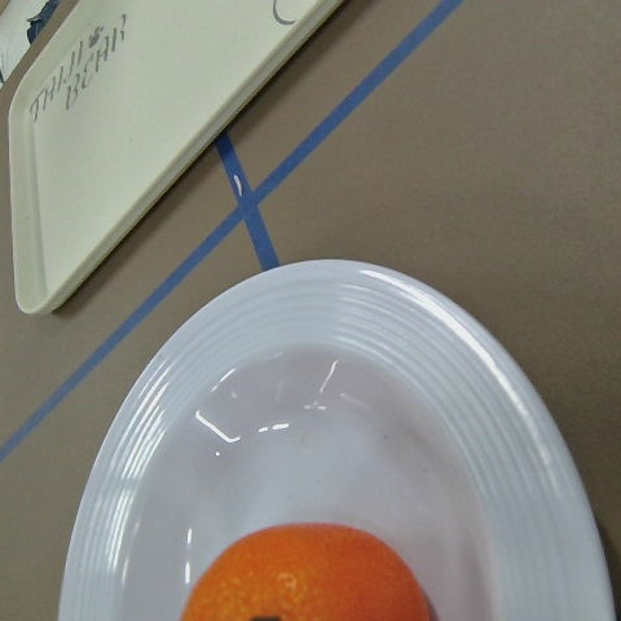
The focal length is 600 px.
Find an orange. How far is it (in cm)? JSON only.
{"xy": [294, 572], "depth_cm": 15.8}
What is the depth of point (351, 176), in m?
0.27
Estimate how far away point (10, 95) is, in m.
0.57
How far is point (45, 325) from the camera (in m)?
0.39
